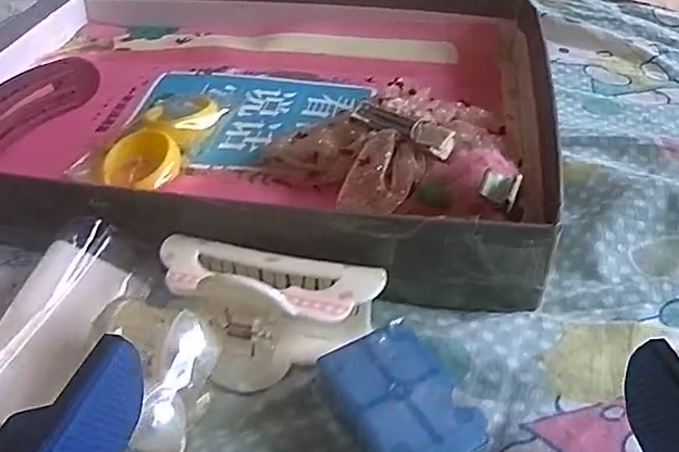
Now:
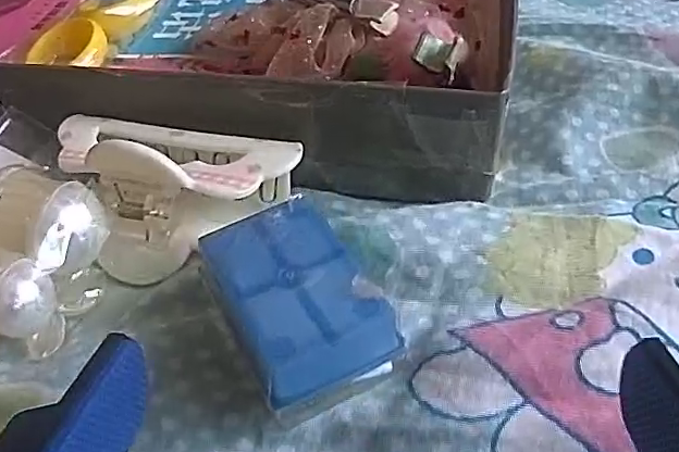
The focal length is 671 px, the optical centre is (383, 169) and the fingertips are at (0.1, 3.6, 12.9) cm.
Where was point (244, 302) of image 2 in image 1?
[363, 414]
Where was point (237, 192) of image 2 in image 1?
[335, 317]
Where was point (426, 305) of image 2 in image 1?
[498, 404]
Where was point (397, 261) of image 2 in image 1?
[473, 368]
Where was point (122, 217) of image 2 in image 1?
[230, 336]
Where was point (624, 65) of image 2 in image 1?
[647, 181]
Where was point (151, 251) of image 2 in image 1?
[256, 363]
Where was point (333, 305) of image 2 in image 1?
[437, 414]
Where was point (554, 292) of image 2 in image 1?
[601, 390]
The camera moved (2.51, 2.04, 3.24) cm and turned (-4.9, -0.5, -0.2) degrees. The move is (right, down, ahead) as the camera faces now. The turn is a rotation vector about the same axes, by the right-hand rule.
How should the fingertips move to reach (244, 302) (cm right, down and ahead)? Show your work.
Match in image 1: (363, 414)
Lens distortion: small
Corrected for the turn = (363, 414) rotated by (4.9, 0.5, 0.2) degrees = (369, 351)
Shift in x = 369 − 244 = 125 px
Pixels from centre = 369 − 383 = -14 px
Depth = (focal length × move right − pixels from centre × move ahead) / shift = (671 × 2.51 − (-14) × 3.24) / 125 = (1684.21 − (-45.36)) / 125 = 1729.57 / 125 = 13.8 cm
Right of the camera = (x − centre x) × depth / focal length = (244 − 383) × 13.8 / 671 = -2.9 cm
Down from the camera = (y − centre y) × depth / focal length = (302 − 169) × 13.8 / 671 = 2.7 cm
From the fingertips = (right, down, depth) − fingertips = (-2.9, 2.7, 13.8) − (0.1, 3.6, 12.9) = (-3.0, -0.9, 0.9) cm
Is that point where the fingertips would close? maybe
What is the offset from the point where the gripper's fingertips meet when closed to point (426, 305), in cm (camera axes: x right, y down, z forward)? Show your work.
Match in image 1: (498, 404)
Lens distortion: too large to triangulate
Depth by eye ≈ 15.7 cm
Right of the camera = (x − centre x) × depth / focal length = (426 − 383) × 15.7 / 671 = 1.0 cm
Down from the camera = (y − centre y) × depth / focal length = (305 − 169) × 15.7 / 671 = 3.2 cm
From the fingertips = (right, down, depth) − fingertips = (1.0, 3.2, 15.7) − (0.1, 3.6, 12.9) = (0.9, -0.4, 2.8) cm
Is that point where the fingertips would close? no
